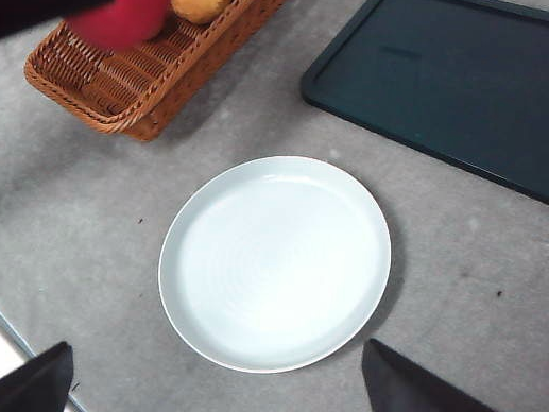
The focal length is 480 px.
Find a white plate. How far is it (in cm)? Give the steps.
Pixel: (200, 307)
Edges: (158, 264), (390, 264)
Span in the image = 390 − 158 = 232 px
Actual span ≈ 18.5 cm
Distance from the camera = focal length × actual span ÷ span in the image = 480 × 18.5 ÷ 232 = 38.3 cm
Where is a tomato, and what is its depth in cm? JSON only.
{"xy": [125, 13], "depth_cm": 27.0}
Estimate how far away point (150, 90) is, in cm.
44.0
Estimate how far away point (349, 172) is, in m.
0.407
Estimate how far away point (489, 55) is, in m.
0.407
